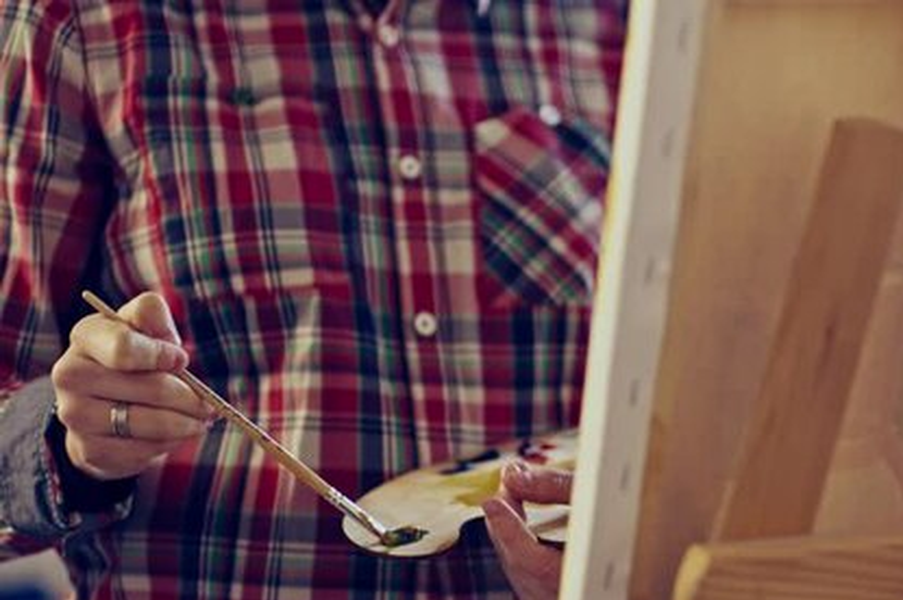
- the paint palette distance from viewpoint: 6.2 ft
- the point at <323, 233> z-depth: 6.6 ft
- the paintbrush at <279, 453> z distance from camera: 5.9 ft
